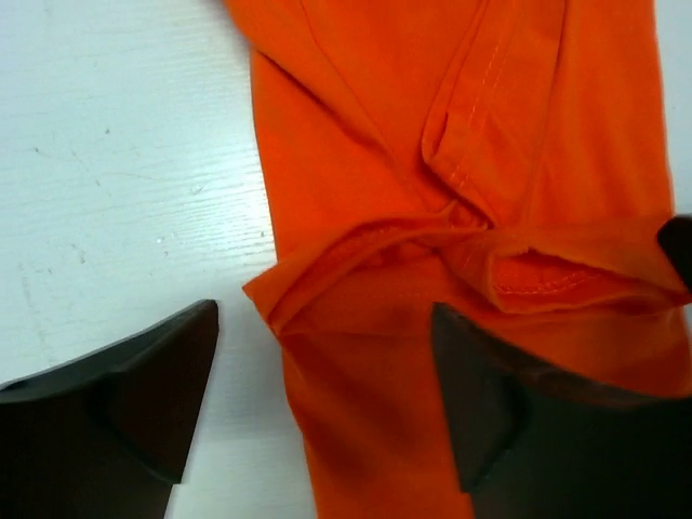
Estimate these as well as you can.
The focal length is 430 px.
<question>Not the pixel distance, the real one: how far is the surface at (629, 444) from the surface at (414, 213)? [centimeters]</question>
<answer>That's roughly 15.1cm.</answer>
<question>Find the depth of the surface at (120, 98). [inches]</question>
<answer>I'd estimate 8.4in.</answer>
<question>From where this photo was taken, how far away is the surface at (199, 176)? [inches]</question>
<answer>Roughly 8.6in from the viewpoint.</answer>
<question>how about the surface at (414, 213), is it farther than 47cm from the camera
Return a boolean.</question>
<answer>False</answer>
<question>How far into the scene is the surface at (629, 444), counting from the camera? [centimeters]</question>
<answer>I'd estimate 5.0cm.</answer>
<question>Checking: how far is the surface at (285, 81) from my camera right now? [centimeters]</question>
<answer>It's 19.8cm away.</answer>
